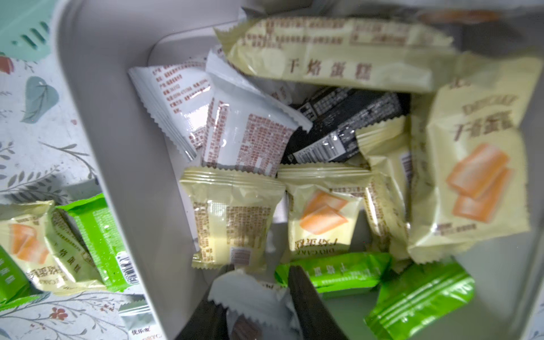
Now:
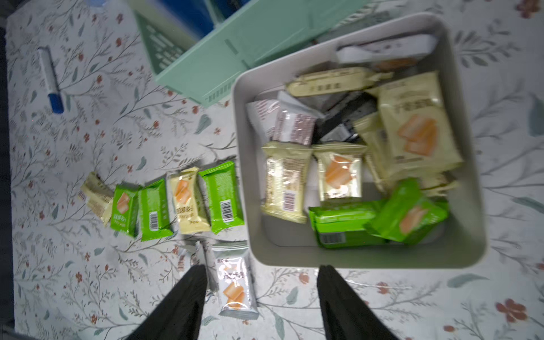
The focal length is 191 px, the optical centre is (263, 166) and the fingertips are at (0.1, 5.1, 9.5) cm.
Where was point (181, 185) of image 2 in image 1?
[20, 233]
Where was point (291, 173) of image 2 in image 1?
[244, 225]
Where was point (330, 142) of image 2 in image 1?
[310, 163]
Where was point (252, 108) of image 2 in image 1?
[150, 83]
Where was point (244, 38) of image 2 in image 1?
out of view
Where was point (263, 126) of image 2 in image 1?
[179, 125]
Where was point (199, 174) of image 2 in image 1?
[58, 209]
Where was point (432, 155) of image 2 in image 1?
[490, 221]
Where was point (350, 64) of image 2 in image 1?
[382, 4]
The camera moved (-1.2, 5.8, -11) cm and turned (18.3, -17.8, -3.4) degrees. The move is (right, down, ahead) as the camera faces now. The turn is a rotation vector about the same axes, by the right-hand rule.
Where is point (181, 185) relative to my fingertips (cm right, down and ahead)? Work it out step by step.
Same point in image 1: (20, 233)
Lens distortion: small
Without the rotation = (20, 233) rotated by (-18.3, 17.8, 3.4) degrees = (110, 269)
Shift in y = 269 − 185 = 84 px
Pixels from centre = 269 − 166 = 103 px
Depth = (focal length × move down − pixels from centre × move ahead) ÷ shift = (191 × 5.8 − 103 × (-11)) ÷ 84 = (1107.8 − (-1133)) ÷ 84 = 2240.8 ÷ 84 = 26.7 cm
Right of the camera ≈ -11.5 cm
Down from the camera ≈ 2.4 cm
Offset = (right, down, depth) − fingertips = (-11.5, 2.4, 26.7) − (0.1, 5.1, 9.5) = (-11.6, -2.7, 17.2) cm
Between the fingers? no
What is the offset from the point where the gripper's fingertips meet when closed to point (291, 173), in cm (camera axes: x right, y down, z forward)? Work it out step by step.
Same point in image 1: (244, 225)
Lens distortion: small
Without the rotation = (244, 225) rotated by (-18.3, 17.8, 3.4) degrees = (300, 305)
Shift in y = 305 − 173 = 132 px
Pixels from centre = 305 − 166 = 139 px
Depth = (focal length × move down − pixels from centre × move ahead) ÷ shift = (191 × 5.8 − 139 × (-11)) ÷ 132 = (1107.8 − (-1529)) ÷ 132 = 2636.8 ÷ 132 = 20.0 cm
Right of the camera = (x − centre x) × depth ÷ focal length = (291 − 263) × 20.0 ÷ 191 = 2.9 cm
Down from the camera = (y − centre y) × depth ÷ focal length = (173 − 166) × 20.0 ÷ 191 = 0.7 cm
Offset = (right, down, depth) − fingertips = (2.9, 0.7, 20.0) − (0.1, 5.1, 9.5) = (2.8, -4.4, 10.5) cm
Between the fingers? no
